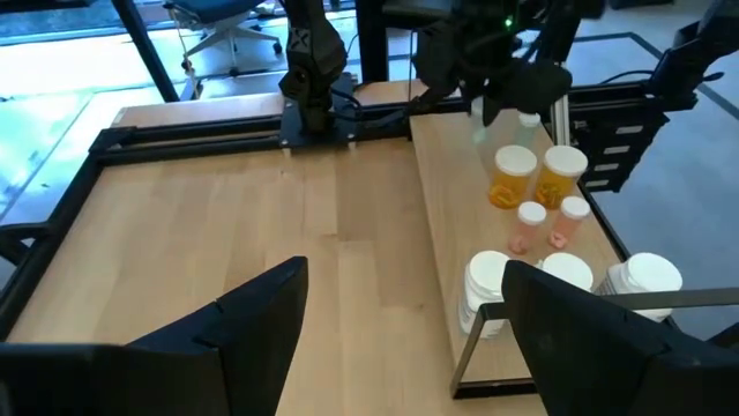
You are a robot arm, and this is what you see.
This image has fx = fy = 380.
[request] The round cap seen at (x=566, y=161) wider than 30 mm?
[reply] yes
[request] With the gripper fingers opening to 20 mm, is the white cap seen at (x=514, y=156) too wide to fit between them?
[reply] yes
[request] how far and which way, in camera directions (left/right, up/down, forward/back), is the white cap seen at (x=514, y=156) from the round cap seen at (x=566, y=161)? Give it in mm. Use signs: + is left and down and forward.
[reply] +56, -6, +7
